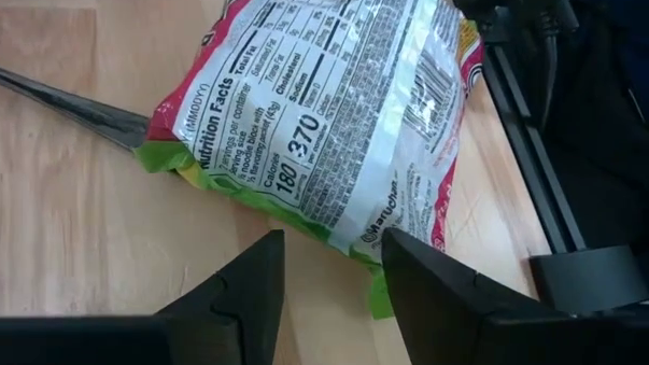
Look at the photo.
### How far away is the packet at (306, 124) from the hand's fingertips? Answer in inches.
1.5

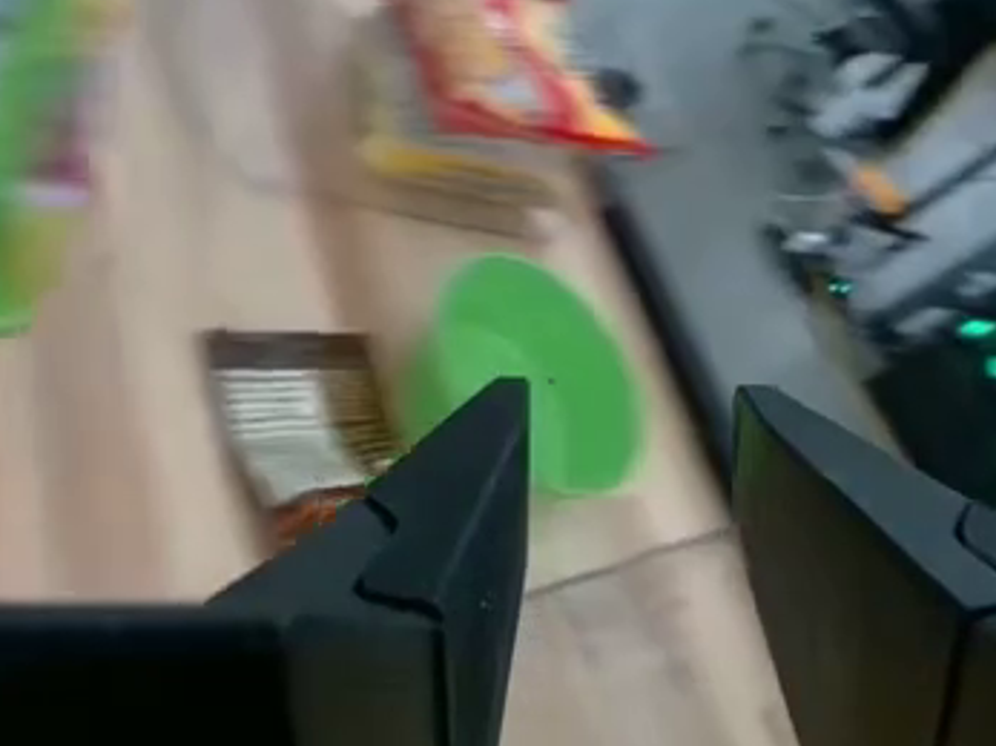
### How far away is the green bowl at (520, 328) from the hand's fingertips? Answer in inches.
14.2

